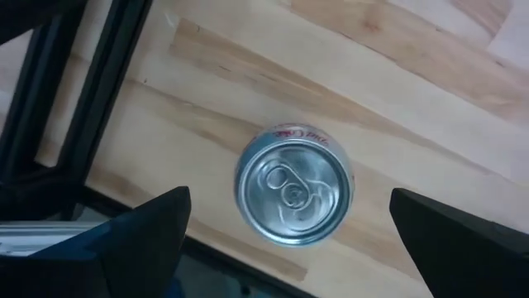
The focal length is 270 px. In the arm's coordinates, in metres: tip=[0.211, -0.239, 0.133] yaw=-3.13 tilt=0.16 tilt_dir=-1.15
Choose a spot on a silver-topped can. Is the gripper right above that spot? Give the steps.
Silver-topped can: pixel (294, 184)
Spot straight below the gripper: (290, 183)
Error right in the image ~ 0.002 m
Error up in the image ~ 0.000 m
Image right, in the arm's axes = (cos(yaw), sin(yaw)) = (cos(-3.13), sin(-3.13)) = (-1.000, -0.012)
Image up, in the arm's axes = (-sin(yaw), cos(yaw)) = (0.012, -1.000)
Move = error right * image right + error up * image up = 0.002 * (-1.000, -0.012) + 0.000 * (0.012, -1.000) = (-0.002, 0.000) m
Target = tip + move = (0.211, -0.239) + (-0.002, 0.000) = (0.209, -0.239) m
Distance to move = sqrt((-0.002)**2 + 0.000**2) = 0.002 m
Lined up (within 0.02 m)? 0.002 < 0.02, so yes
